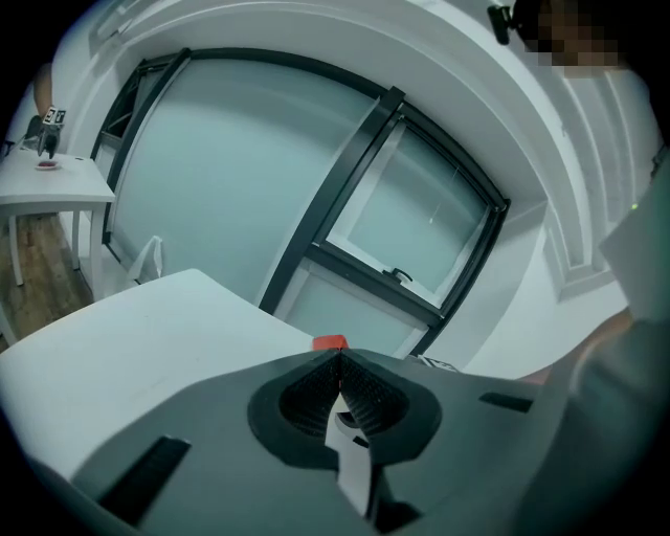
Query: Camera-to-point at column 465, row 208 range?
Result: Close to 70.1 cm.
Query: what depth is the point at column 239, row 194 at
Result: Somewhere near 63.2 cm.
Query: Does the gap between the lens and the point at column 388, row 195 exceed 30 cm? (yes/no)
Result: yes
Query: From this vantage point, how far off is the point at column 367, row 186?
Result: Close to 66.8 cm.
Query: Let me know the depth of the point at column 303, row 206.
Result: That's 66.6 cm.
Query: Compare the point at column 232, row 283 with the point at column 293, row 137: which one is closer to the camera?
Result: The point at column 293, row 137 is nearer.
